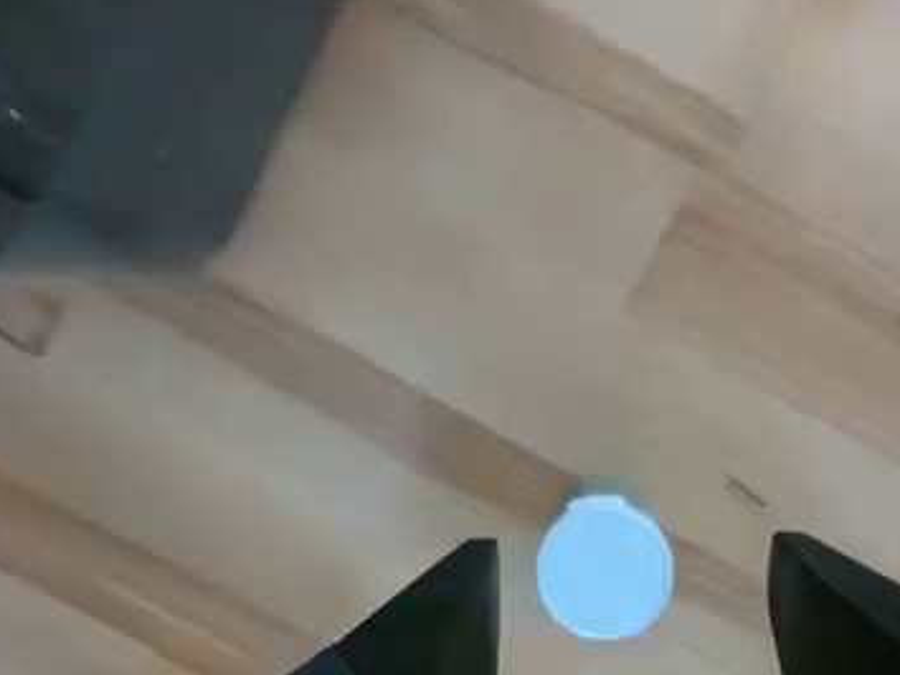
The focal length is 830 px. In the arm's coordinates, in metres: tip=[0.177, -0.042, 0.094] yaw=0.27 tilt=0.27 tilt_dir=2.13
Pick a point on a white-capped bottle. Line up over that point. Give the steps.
White-capped bottle: at (604, 569)
Spot straight below the gripper: (647, 515)
Offset right in the image ≈ -0.008 m
Offset up in the image ≈ -0.010 m
Image right, in the arm's axes = (cos(yaw), sin(yaw)) = (cos(0.27), sin(0.27)) = (0.964, 0.267)
Image up, in the arm's axes = (-sin(yaw), cos(yaw)) = (-0.267, 0.964)
Move = offset right × image right + offset up × image up = -0.008 × (0.964, 0.267) + (-0.010) × (-0.267, 0.964) = (-0.005, -0.012) m
Goal = tip + move = (0.177, -0.042) + (-0.005, -0.012) = (0.172, -0.054) m
Length of the move = √((-0.005)² + (-0.012)²) = 0.013 m
Lined up before the move (within 0.02 m)? 0.013 < 0.02, so yes
